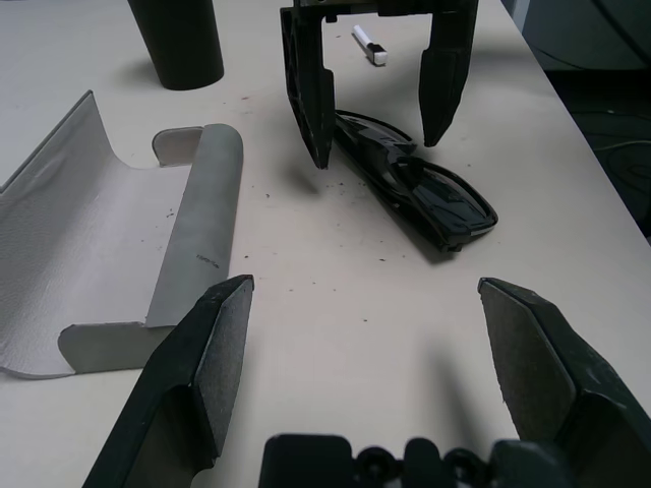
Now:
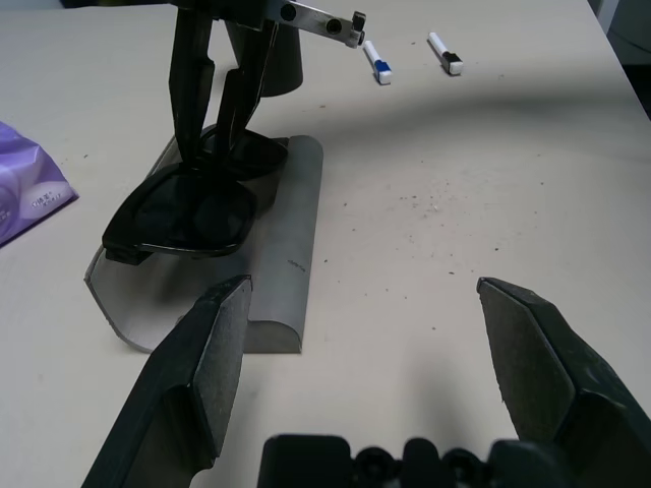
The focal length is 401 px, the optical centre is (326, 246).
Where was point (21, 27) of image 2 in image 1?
out of view
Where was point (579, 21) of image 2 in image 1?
[494, 18]
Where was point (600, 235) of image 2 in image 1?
[528, 213]
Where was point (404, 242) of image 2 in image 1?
[331, 231]
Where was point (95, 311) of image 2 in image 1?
out of view
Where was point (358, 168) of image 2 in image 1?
[282, 158]
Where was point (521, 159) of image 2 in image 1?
[448, 143]
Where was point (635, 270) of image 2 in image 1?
[563, 245]
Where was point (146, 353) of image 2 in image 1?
[26, 379]
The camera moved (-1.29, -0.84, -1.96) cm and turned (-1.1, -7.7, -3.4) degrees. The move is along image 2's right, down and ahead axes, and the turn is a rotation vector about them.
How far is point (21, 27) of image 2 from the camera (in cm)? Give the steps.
Match in image 1: out of view, so can't triangulate
Estimated depth ≈ 74.7 cm
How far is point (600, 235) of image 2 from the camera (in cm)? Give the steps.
Match in image 1: (528, 213)
Lens distortion: small
Without the rotation = (528, 213) rotated by (1.1, 7.7, 3.4) degrees = (603, 217)
Shift in y = 217 − 235 = -18 px
Pixels from centre = 217 − 246 = -29 px
Depth = (focal length × move down − pixels from centre × move ahead) ÷ shift = (401 × (-0.84) − (-29) × (-1.96)) ÷ (-18) = (-336.84 − 56.84) ÷ (-18) = -393.68 ÷ (-18) = 21.9 cm
